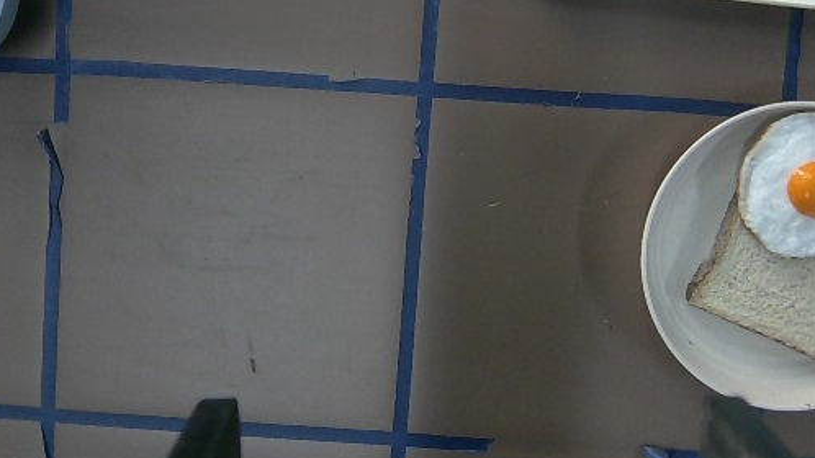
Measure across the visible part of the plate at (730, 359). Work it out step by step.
Physical span ≈ 19.8 cm
Edges: (783, 103), (783, 409)
Span in pixels = 409 - 103 = 306 px
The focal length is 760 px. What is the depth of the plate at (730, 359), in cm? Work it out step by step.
Distance from the camera = focal length × physical span / span in pixels = 760 × 19.8 / 306 = 49.2 cm
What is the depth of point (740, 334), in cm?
50.5
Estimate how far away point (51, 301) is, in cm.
51.4
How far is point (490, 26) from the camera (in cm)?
50.0
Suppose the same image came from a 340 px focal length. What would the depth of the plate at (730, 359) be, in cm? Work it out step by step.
Distance from the camera = focal length × physical span / span in pixels = 340 × 19.8 / 306 = 22.0 cm
